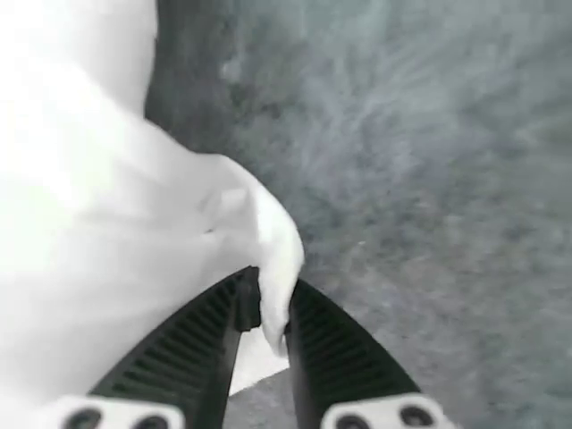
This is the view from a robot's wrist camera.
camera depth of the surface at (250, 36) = 10.0 cm.
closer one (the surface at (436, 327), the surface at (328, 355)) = The surface at (328, 355).
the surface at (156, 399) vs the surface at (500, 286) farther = The surface at (500, 286).
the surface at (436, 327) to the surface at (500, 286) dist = 2.6 cm.
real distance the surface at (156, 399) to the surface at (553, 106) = 11.7 cm.
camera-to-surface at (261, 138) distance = 11.3 cm.
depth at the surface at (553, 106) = 10.5 cm.
